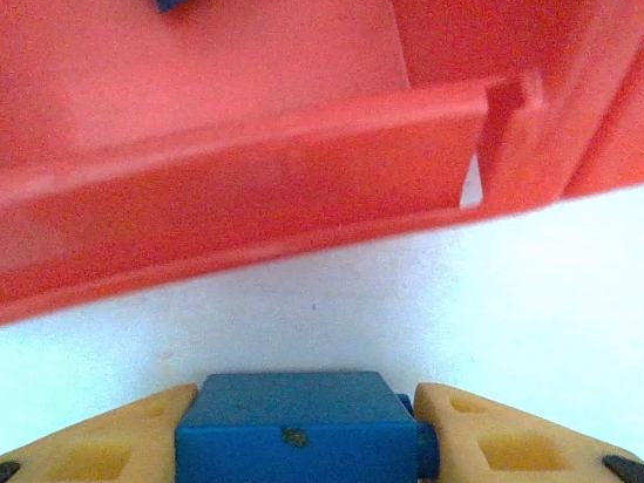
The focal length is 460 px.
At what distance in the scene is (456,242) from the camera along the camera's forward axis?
11.1cm

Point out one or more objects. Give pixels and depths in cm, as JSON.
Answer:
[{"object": "white counter", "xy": [453, 311], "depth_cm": 11.1}, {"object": "red tray", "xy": [218, 182], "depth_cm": 6.5}]

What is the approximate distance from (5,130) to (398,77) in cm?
8.8

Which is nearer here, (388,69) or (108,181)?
(108,181)

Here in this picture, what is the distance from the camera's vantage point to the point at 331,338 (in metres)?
0.108

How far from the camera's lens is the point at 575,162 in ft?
0.250

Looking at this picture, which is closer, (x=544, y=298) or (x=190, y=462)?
(x=190, y=462)

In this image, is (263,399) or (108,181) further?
(263,399)

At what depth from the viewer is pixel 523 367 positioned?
11.4 cm

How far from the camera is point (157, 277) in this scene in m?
0.076

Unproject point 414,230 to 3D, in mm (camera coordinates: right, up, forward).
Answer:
(22, 3, 109)

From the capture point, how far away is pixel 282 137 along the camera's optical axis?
0.062 m

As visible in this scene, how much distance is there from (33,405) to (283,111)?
0.284 feet

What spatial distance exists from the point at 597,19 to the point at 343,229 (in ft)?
0.148

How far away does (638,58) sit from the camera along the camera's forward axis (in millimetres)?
62

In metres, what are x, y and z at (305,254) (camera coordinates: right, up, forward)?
(-0.004, -0.003, 0.107)

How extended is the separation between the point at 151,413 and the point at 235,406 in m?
0.015

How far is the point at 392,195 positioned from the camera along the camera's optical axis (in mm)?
76
